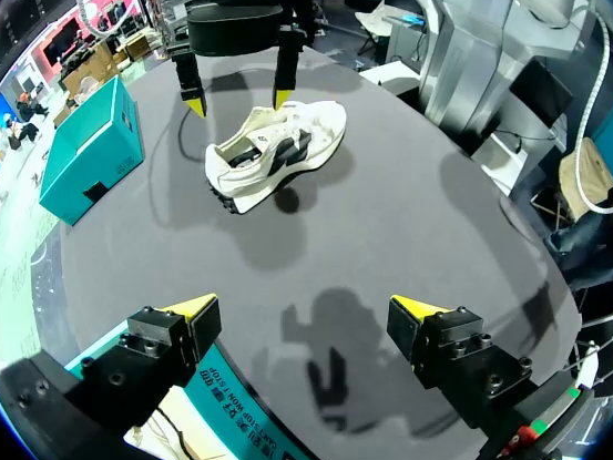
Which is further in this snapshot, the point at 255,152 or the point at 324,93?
the point at 324,93

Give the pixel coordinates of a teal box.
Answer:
(89, 150)

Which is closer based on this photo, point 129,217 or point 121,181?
point 129,217

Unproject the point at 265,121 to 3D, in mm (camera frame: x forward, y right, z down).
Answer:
(353, -69, -178)

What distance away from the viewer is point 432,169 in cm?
40.7

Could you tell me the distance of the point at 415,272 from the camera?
336 millimetres

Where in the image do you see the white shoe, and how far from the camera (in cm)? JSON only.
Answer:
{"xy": [278, 150], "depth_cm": 33.9}

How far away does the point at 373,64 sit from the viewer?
1.866 meters

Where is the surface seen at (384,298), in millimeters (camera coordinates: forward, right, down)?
(325, 114, 103)

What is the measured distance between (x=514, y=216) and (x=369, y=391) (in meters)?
0.450

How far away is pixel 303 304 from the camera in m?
0.328

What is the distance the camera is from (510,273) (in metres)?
0.316

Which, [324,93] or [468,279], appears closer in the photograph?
[468,279]

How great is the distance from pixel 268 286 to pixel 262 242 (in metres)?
0.071

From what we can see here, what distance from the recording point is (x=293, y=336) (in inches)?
12.24

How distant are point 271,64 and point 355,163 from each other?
453 millimetres

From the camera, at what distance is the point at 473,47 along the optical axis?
0.385m

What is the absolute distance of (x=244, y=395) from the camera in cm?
25.8

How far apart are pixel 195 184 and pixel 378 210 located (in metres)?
0.343
